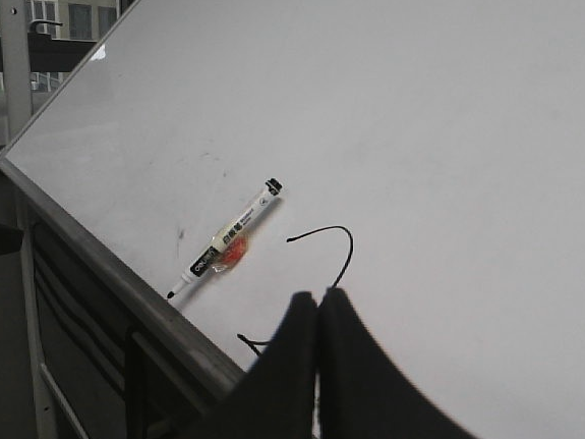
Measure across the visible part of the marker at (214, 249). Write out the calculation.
True size ~ 13.9 cm
Edges: (168, 299), (277, 182)
Size in pixels = sqrt((277 - 168)**2 + (299 - 182)**2) = 160 px
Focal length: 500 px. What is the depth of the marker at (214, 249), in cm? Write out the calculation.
Depth = focal length * true size / size in pixels = 500 * 13.9 / 160 = 43.4 cm
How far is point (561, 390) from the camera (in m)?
0.267
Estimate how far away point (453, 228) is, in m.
0.350
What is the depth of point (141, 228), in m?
0.538
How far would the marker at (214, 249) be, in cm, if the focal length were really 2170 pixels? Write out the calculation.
Depth = focal length * true size / size in pixels = 2170 * 13.9 / 160 = 188.5 cm
